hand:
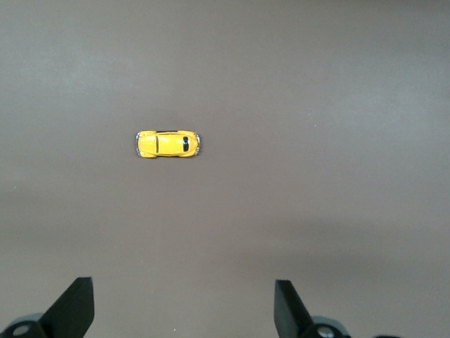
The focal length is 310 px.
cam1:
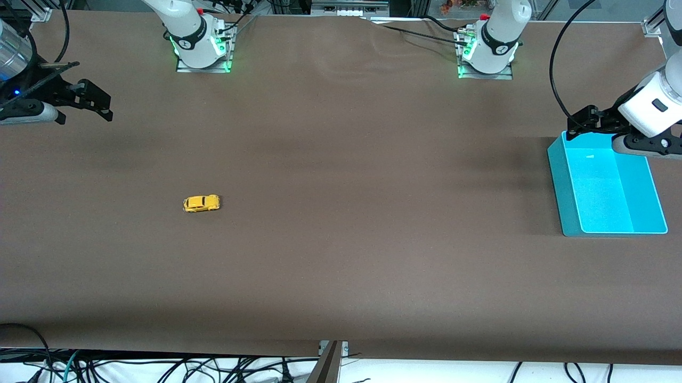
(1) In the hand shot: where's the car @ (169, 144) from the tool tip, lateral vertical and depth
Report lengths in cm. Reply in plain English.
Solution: Seen from the gripper's frame, the fingertips reach the car @ (169, 144) by moving 5.0 centimeters to the left, 6.7 centimeters up and 37.7 centimeters forward.
